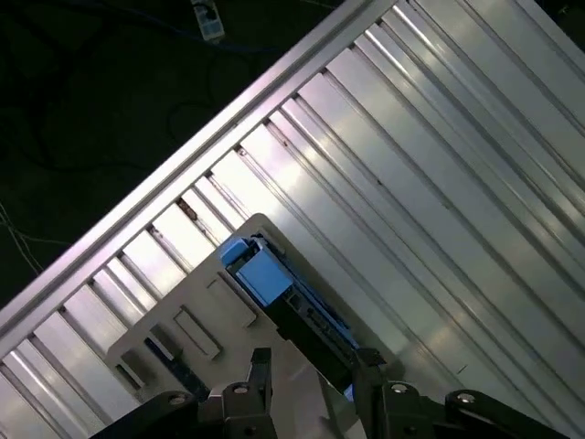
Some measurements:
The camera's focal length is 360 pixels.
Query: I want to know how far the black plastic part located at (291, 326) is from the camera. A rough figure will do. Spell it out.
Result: two hundred nine millimetres
